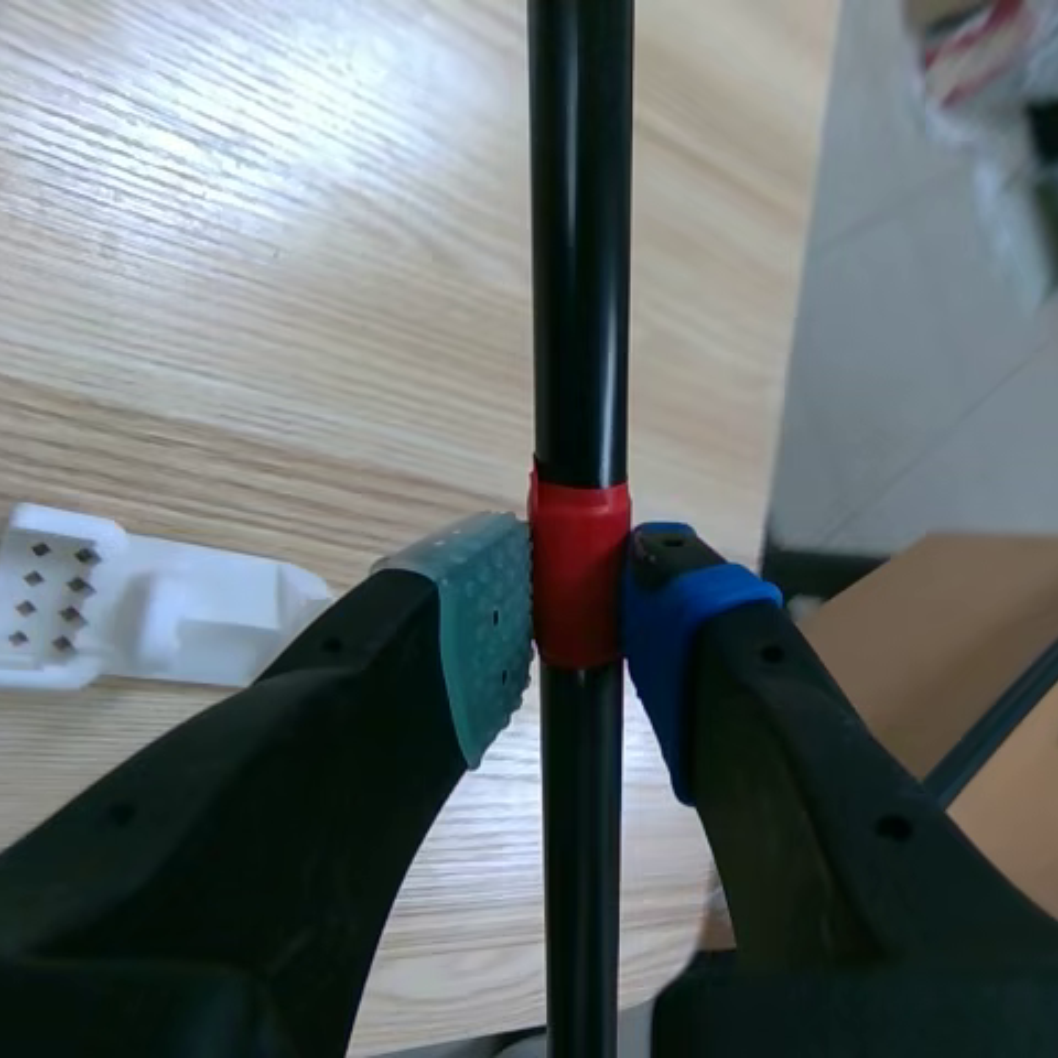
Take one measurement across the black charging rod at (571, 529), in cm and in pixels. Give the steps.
Real span ≈ 1.3 cm
Endpoints: (530, 529), (627, 529)
Span in the image = 627 − 530 = 97 px
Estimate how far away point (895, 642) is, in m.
0.761
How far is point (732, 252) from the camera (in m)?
0.403
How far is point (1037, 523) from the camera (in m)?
1.867
